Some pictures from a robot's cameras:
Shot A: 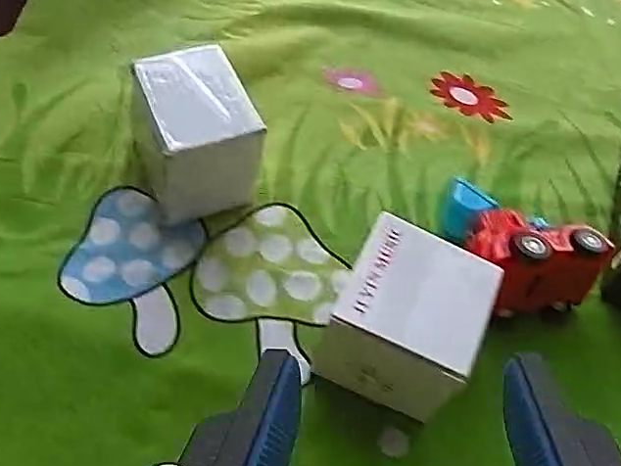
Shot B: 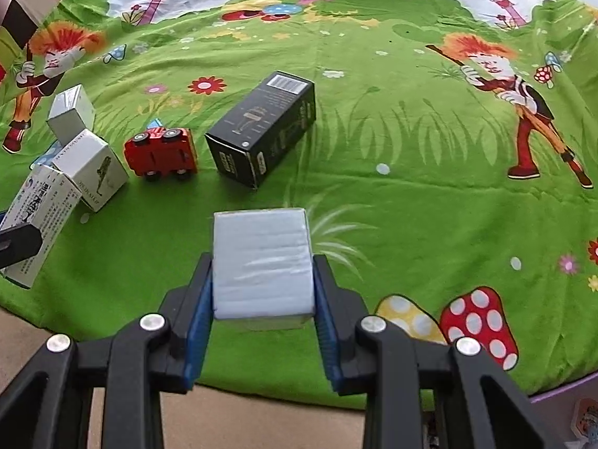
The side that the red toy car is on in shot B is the left.
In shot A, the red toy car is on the right.
